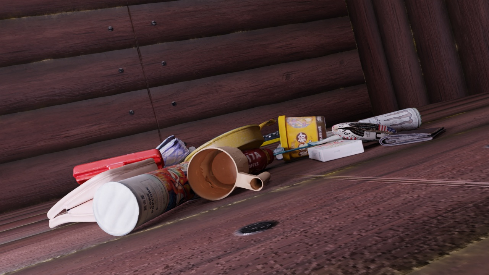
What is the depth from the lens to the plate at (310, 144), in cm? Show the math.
Edge pixels: (274, 155), (335, 134)
Actual span across the line of sight ≈ 19.2 cm
Apparent span = √((335 − 274)² + (155 − 134)²) = 65 px
Focal length ≈ 350 px
Distance = focal length × actual span / apparent span = 350 × 19.2 / 65 = 103.4 cm
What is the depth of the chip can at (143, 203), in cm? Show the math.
Edge pixels: (93, 215), (191, 189)
Actual span across the line of sight ≈ 15.8 cm
Apparent span = √((191 − 93)² + (215 − 189)²) = 101 px
Distance = focal length × actual span / apparent span = 350 × 15.8 / 101 = 54.8 cm
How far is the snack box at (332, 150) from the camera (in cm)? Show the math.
Edge pixels: (308, 156), (362, 143)
Actual span across the line of sight ≈ 12.1 cm
Apparent span = √((362 − 308)² + (156 − 143)²) = 56 px
Distance = focal length × actual span / apparent span = 350 × 12.1 / 56 = 75.6 cm
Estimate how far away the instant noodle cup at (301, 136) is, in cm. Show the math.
Edge pixels: (279, 137), (326, 137)
Actual span across the line of sight ≈ 12.0 cm
Apparent span = 326 − 279 = 47 px
Distance = focal length × actual span / apparent span = 350 × 12.0 / 47 = 89.4 cm
